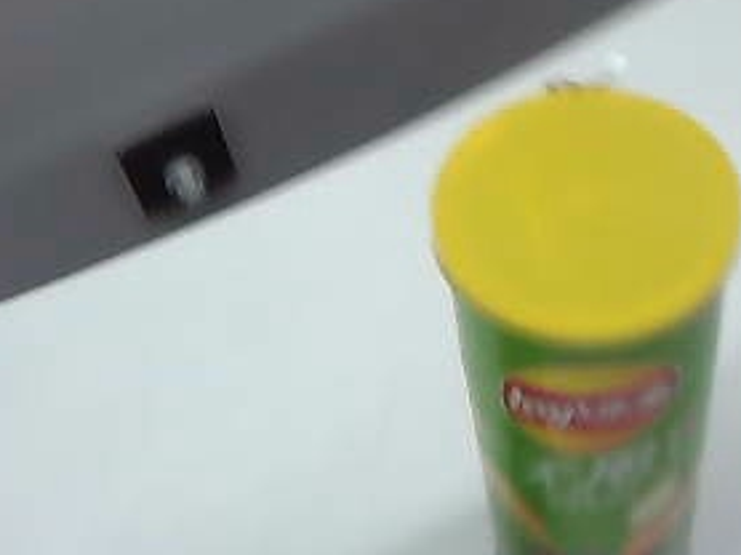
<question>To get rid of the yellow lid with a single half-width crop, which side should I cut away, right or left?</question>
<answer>right</answer>
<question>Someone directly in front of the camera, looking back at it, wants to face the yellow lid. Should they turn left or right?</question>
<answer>left</answer>
